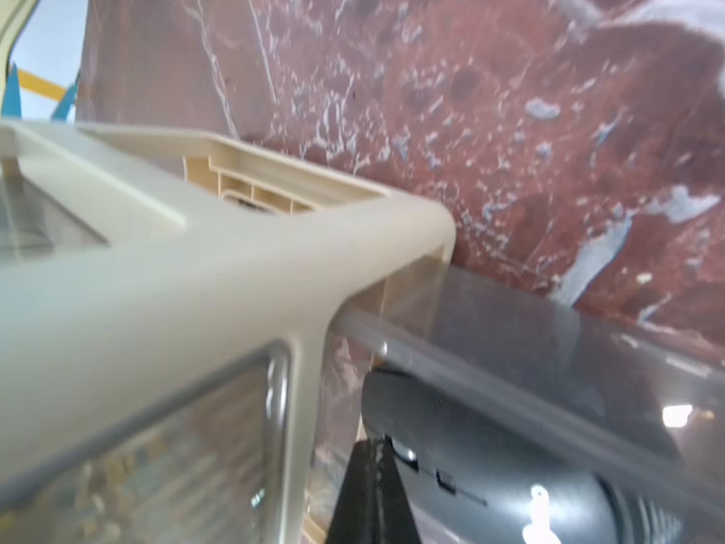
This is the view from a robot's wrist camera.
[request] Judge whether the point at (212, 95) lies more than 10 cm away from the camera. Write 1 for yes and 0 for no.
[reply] 1
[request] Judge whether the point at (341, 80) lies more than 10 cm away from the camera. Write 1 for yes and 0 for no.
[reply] 1
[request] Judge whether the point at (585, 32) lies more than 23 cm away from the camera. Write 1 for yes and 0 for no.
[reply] 0
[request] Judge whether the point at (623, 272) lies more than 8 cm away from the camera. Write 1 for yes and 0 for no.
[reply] 1
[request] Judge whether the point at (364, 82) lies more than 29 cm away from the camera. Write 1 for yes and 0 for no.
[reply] 0
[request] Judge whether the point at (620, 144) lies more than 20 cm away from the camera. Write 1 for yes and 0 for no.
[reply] 0
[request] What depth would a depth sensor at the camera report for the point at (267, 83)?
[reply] 17.3 cm.
